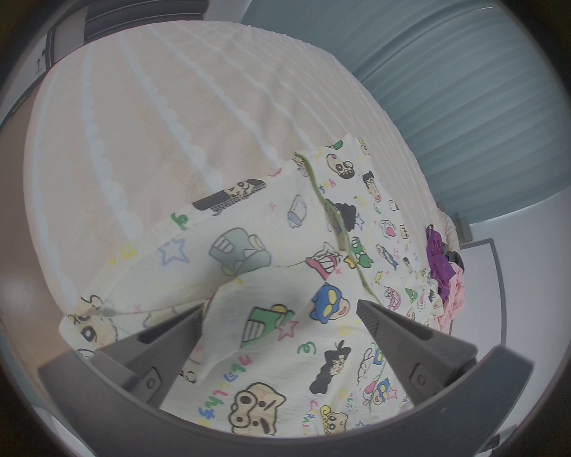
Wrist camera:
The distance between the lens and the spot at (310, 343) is 11.9 centimetres.
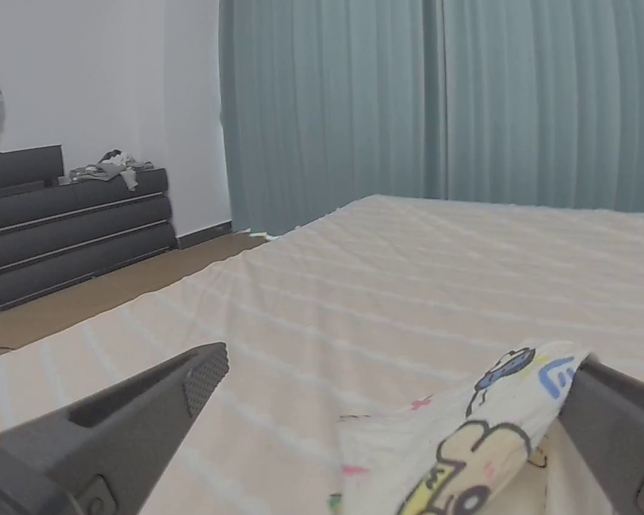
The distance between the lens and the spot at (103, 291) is 152.6 centimetres.
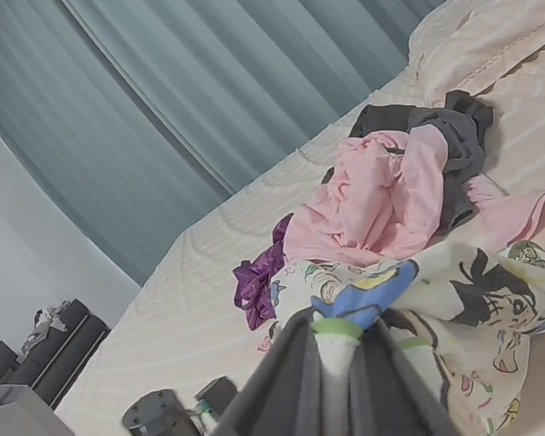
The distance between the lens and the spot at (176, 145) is 203.7 centimetres.
